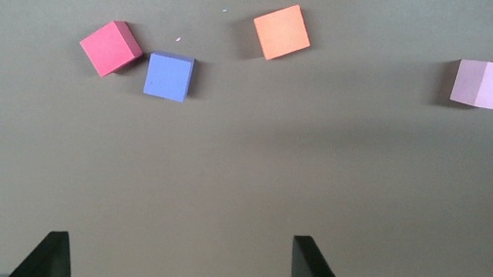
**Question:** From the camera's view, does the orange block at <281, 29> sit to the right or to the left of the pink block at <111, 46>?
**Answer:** right

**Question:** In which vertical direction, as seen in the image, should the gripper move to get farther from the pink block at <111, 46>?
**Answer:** down

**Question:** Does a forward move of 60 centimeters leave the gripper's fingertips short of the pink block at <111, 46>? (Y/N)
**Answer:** N

